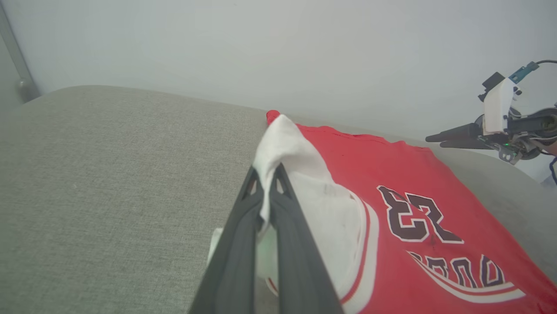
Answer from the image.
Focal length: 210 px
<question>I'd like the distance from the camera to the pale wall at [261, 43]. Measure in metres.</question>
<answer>0.510 m.</answer>
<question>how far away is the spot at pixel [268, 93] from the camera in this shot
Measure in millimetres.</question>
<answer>586 mm.</answer>
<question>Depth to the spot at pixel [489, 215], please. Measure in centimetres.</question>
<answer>30.3 cm.</answer>
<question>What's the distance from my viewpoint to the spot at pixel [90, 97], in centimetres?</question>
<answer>34.8 cm.</answer>
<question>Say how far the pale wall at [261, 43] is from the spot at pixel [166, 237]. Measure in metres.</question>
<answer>0.471 m.</answer>
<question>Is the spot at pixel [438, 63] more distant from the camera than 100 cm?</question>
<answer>No.</answer>
